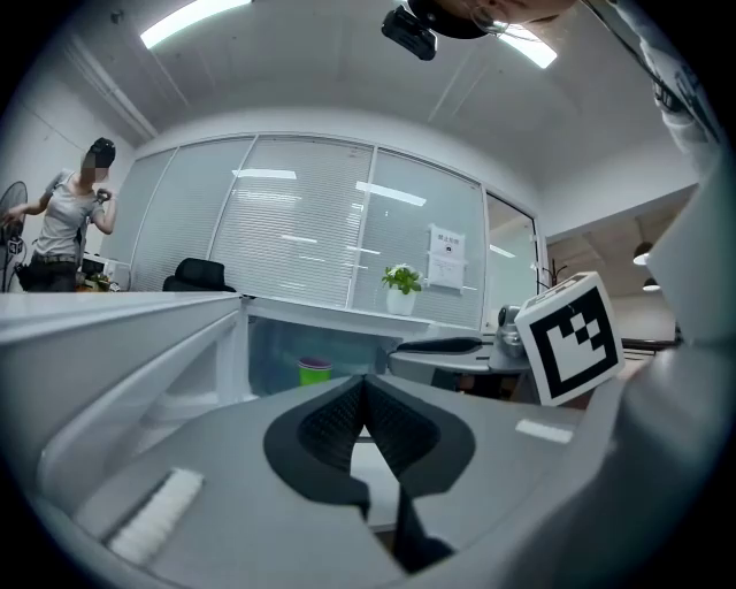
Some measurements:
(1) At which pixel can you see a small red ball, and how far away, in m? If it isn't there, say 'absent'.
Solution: absent
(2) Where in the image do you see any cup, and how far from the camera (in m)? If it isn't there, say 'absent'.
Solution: (313, 369), 0.3 metres
